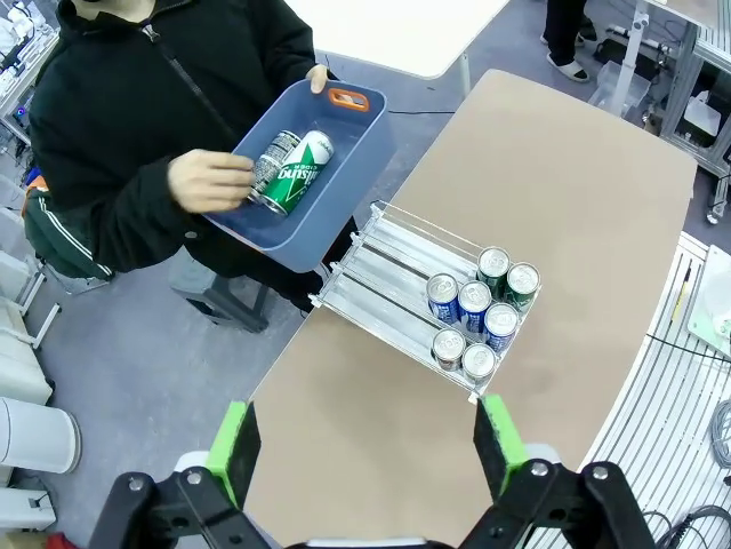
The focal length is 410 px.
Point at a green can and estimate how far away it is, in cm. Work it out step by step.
Location: (303, 165)
Endpoints: (283, 161), (311, 181)
Size in pixels = √((311 - 283)² + (181 - 161)²) = 34 px
Actual size ≈ 5.1 cm
Distance from the camera = focal length · actual size / size in pixels = 410 · 5.1 / 34 = 61.5 cm
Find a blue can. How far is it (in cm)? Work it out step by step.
Location: (475, 296)
Endpoints: (458, 301), (486, 309)
Size in pixels = √((486 - 458)² + (309 - 301)²) = 29 px
Actual size ≈ 4.4 cm
Distance from the camera = focal length · actual size / size in pixels = 410 · 4.4 / 29 = 62.2 cm
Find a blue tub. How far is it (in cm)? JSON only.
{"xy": [298, 239], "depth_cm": 51.4}
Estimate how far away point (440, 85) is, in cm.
217.4
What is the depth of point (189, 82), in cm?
55.3
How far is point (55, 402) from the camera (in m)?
1.976
